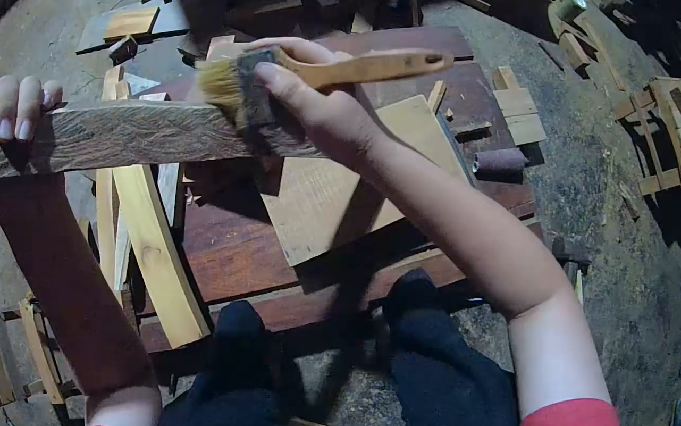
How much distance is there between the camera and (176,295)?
0.429 meters

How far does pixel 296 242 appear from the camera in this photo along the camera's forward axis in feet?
1.528

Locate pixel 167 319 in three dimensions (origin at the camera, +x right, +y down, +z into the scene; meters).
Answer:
(-0.262, 0.161, 0.426)

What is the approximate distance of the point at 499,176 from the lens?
1.830 feet

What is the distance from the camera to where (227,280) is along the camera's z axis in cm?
51.1

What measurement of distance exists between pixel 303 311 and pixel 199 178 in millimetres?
291

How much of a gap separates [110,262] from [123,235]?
0.060 m

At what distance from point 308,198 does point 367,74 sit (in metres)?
0.293

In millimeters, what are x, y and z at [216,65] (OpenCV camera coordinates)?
(-91, -111, 213)

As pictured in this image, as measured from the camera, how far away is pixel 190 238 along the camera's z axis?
0.517 m

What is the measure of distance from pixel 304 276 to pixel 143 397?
1.104 feet

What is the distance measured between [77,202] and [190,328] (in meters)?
0.508

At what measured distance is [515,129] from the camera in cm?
60.6

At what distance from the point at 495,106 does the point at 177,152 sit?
62.0cm

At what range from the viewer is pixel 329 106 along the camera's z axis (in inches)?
8.12

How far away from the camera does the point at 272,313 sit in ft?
1.628

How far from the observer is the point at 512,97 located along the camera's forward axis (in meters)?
0.638

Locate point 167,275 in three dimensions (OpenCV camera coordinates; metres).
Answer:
(-0.258, 0.093, 0.434)
